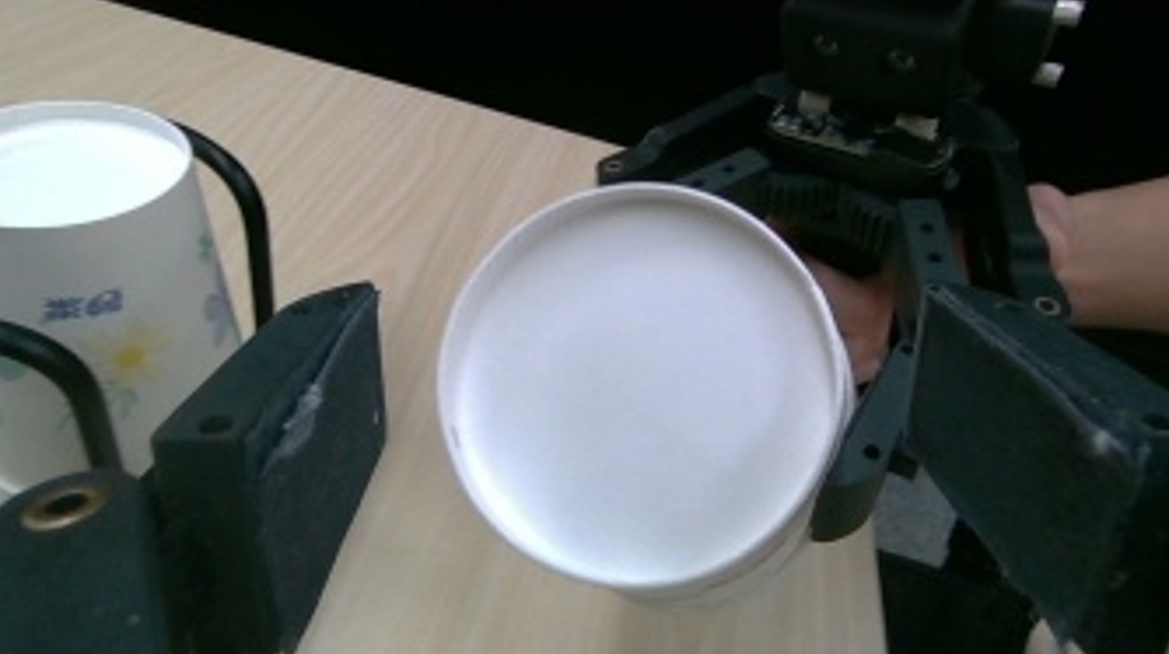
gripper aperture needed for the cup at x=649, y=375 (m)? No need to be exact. 0.05 m
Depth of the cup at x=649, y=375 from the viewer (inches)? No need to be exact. 4 in
